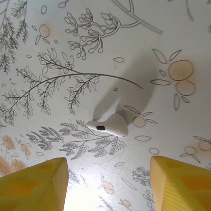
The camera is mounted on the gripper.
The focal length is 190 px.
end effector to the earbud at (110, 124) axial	3.1 cm
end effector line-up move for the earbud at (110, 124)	0.1 cm right, 0.3 cm up
